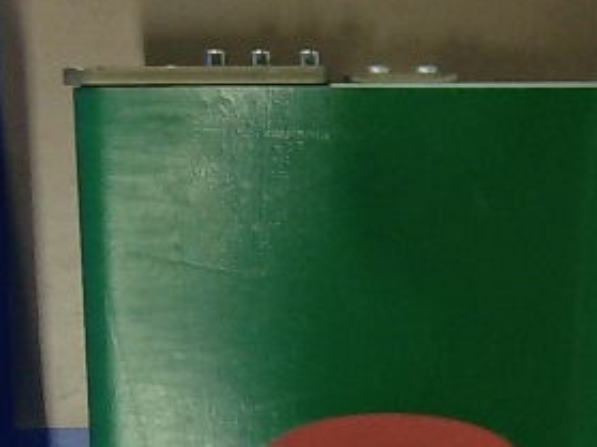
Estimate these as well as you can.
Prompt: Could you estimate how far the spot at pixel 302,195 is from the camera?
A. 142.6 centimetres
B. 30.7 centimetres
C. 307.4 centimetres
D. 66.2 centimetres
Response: B.

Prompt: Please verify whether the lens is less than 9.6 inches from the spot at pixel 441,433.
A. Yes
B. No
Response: A.

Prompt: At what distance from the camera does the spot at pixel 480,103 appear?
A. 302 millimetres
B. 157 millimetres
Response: A.

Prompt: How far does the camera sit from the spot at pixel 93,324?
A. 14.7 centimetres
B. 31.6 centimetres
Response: B.

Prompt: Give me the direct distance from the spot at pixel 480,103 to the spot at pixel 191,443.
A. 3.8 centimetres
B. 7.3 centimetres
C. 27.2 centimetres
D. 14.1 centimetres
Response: D.

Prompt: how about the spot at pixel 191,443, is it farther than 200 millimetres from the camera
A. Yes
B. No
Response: A.

